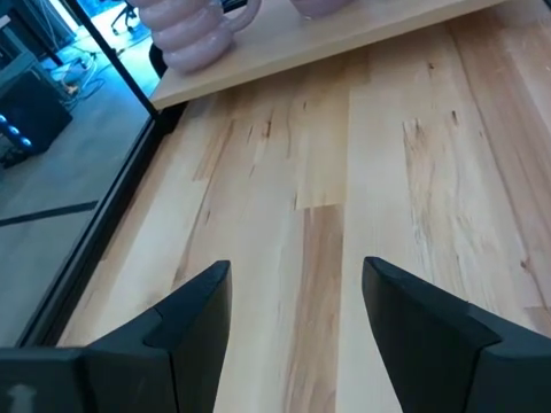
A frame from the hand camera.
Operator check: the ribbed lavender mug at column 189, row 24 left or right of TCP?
left

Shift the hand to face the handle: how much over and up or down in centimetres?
left 3.4 centimeters, up 11.1 centimeters

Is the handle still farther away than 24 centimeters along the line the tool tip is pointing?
yep

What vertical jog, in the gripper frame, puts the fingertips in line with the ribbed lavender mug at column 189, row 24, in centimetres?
up 10.5 centimeters

